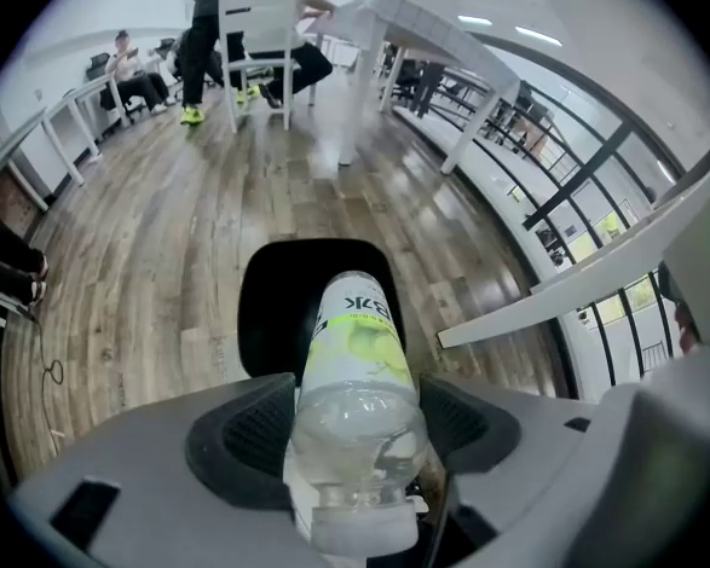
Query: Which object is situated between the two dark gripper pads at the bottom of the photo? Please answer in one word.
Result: Bottle
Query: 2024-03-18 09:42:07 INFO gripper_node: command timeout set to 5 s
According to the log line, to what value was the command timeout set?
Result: 5 s
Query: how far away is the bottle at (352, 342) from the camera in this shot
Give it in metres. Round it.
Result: 0.09 m
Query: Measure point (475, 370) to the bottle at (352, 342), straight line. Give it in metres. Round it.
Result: 0.65 m
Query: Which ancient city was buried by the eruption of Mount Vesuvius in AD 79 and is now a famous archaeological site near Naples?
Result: Pompeii
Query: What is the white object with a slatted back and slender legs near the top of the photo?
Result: It is a chair.
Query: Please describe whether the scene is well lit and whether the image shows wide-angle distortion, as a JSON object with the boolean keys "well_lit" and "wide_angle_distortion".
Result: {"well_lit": true, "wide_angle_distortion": true}
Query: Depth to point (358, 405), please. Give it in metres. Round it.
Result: 0.06 m
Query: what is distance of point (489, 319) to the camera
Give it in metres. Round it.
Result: 0.36 m
